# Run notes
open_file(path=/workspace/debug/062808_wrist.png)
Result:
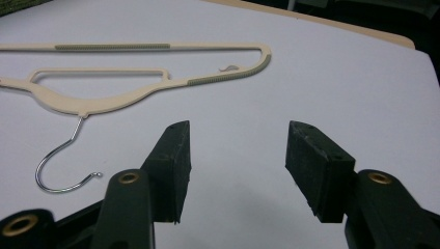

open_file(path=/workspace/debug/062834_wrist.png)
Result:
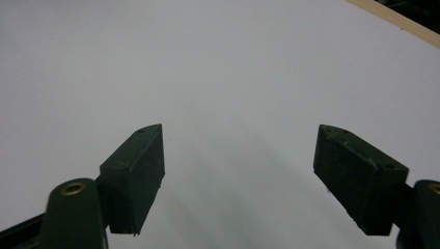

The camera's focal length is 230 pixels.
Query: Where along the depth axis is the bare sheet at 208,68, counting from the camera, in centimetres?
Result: 25.7
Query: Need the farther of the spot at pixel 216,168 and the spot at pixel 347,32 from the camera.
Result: spot at pixel 347,32
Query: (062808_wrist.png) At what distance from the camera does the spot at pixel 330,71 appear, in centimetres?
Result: 27.9
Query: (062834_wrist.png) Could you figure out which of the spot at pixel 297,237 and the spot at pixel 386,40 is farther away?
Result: spot at pixel 386,40
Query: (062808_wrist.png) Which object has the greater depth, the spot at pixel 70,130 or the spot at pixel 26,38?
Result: spot at pixel 26,38
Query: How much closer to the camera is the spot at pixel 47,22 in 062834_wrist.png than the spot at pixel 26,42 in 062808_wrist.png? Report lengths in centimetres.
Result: 4.3
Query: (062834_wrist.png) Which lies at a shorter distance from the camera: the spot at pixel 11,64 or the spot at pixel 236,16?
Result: spot at pixel 11,64
